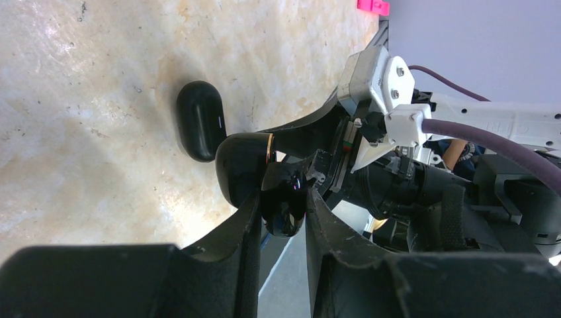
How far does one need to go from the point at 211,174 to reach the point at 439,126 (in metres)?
0.20

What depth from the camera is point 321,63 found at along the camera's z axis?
432mm

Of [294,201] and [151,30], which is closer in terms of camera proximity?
[294,201]

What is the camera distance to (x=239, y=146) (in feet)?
0.46

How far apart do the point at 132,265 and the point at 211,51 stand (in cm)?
24.1

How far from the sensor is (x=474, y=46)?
638mm

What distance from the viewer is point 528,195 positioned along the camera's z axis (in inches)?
8.19

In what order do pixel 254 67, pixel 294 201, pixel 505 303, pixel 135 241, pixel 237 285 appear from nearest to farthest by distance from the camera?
1. pixel 505 303
2. pixel 237 285
3. pixel 294 201
4. pixel 135 241
5. pixel 254 67

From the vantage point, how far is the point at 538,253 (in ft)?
0.59

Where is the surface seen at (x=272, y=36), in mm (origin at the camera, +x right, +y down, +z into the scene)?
(-14, -135, 315)

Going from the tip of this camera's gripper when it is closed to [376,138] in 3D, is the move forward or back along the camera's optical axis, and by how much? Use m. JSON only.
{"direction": "forward", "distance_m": 0.037}

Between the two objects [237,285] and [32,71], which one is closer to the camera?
[237,285]

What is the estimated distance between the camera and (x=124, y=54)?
0.18m

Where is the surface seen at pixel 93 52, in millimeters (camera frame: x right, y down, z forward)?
(-114, -63, 168)

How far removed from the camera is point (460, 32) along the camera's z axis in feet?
2.08

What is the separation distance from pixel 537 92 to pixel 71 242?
0.86 m

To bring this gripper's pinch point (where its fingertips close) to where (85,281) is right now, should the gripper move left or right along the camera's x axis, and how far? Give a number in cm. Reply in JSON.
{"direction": "left", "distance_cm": 2.2}

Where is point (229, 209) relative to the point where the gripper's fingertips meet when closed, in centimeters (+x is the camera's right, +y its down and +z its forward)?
(-5.9, 3.4, 15.8)

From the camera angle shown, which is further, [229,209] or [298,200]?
[229,209]

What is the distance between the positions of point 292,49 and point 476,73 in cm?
54.8

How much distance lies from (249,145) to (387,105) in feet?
0.28

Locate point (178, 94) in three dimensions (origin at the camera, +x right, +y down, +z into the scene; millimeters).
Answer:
(-81, -49, 217)

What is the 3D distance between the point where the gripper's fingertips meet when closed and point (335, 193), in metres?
0.09

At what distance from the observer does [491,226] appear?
7.74 inches

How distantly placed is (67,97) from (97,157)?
4.0cm

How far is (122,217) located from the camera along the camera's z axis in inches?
7.98

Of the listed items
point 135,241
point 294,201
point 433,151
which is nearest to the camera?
point 294,201
